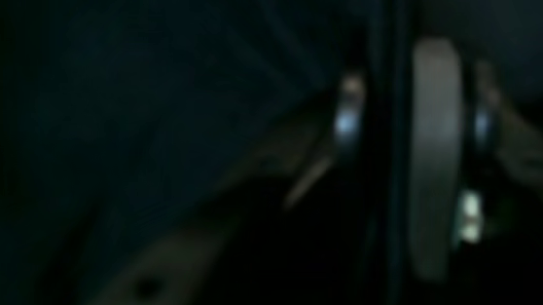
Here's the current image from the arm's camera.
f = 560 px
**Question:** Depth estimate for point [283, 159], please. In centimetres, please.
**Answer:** 9.0 cm

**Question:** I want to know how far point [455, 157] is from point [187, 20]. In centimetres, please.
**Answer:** 10.5 cm

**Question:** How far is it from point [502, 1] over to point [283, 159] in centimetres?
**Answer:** 13.5 cm

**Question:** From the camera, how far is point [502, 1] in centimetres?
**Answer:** 18.4 cm

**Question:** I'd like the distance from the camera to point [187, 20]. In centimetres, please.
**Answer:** 17.4 cm

